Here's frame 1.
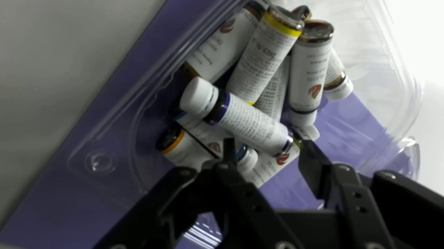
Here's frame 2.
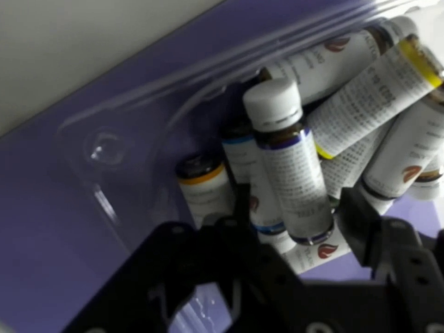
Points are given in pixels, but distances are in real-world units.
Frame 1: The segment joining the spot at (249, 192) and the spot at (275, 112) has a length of 9.0 cm.
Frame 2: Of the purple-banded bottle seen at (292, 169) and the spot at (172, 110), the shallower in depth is the purple-banded bottle seen at (292, 169).
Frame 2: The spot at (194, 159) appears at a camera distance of 16.4 cm.
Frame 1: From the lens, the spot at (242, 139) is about 16.4 cm away.
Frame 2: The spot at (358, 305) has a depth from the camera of 8.7 cm.
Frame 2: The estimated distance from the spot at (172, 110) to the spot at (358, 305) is 11.7 cm.
